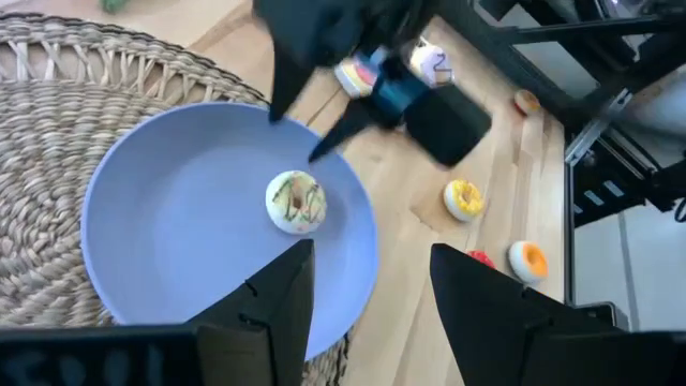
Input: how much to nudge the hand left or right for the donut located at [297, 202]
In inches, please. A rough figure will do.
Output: Probably 2 in to the left.
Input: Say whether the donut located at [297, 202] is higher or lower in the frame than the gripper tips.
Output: In the frame, the donut located at [297, 202] appears higher than the gripper tips.
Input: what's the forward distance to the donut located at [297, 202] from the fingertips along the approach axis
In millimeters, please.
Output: About 154 mm along the axis.
